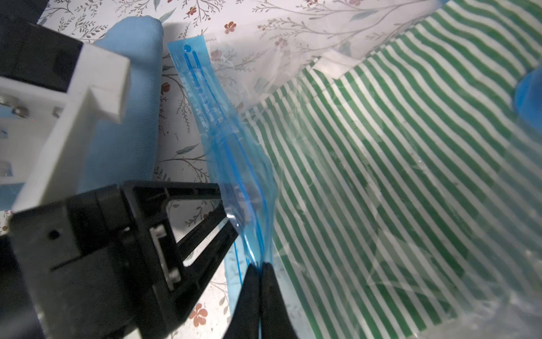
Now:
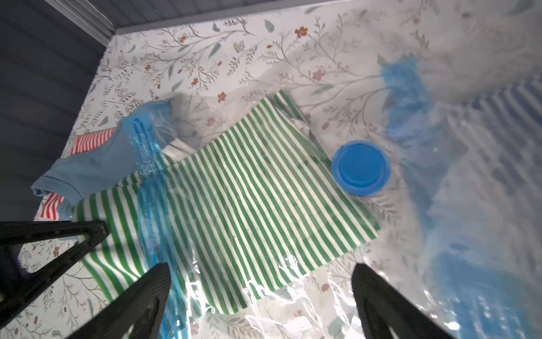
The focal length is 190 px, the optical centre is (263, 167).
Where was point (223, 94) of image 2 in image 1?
[231, 24]
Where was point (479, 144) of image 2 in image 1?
out of view
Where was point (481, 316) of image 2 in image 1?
out of view
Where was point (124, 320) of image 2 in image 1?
on the gripper
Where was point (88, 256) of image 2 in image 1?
moved
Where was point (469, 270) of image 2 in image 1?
out of view
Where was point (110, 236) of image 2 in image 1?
moved
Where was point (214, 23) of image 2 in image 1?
out of view
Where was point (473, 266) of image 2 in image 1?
out of view
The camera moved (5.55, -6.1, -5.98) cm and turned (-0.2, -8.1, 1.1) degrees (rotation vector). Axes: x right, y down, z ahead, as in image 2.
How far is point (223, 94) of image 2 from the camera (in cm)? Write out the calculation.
In image 1: (231, 24)
Lens distortion: small, but non-square pixels can throw off triangulation
Depth ≈ 30.3 cm
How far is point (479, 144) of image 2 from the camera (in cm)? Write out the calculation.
In image 1: out of view, so can't triangulate
Depth ≈ 17.7 cm
